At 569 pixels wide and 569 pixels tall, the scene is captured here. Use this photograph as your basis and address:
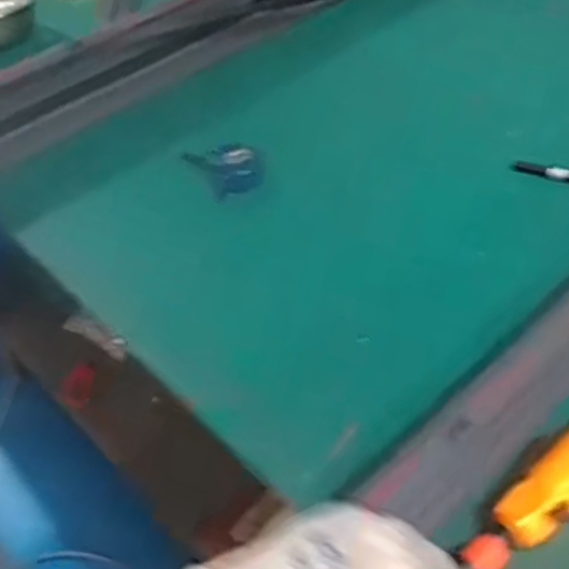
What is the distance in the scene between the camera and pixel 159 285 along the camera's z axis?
0.899 metres

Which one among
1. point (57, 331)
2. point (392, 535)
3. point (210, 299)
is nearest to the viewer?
point (392, 535)

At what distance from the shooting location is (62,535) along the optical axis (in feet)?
5.370

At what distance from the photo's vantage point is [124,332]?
2.882 ft

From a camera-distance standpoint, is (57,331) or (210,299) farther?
(57,331)

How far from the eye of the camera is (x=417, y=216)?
0.916 m

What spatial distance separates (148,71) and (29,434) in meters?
1.048

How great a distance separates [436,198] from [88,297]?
1.399 feet

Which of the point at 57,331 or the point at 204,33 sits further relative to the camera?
the point at 57,331

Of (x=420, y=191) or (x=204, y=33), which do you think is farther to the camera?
(x=204, y=33)

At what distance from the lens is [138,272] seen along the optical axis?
89.7 cm

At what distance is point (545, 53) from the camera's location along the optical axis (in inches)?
46.19

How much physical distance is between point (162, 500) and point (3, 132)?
806mm

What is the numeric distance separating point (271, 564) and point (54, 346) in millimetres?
1398

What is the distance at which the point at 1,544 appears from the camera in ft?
5.614

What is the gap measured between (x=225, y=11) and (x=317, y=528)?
943mm

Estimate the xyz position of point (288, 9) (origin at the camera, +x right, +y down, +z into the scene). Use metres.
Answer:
(0.007, -0.441, 1.215)

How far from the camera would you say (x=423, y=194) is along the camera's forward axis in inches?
36.78

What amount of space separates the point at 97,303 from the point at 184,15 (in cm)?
48.8

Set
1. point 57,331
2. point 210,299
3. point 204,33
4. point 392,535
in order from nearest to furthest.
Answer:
point 392,535 → point 210,299 → point 204,33 → point 57,331

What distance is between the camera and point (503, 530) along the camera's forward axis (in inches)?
23.49

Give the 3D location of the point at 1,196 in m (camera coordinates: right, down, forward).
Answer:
(-0.381, -0.119, 1.029)

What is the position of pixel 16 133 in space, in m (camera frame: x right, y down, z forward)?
(-0.359, -0.202, 1.020)
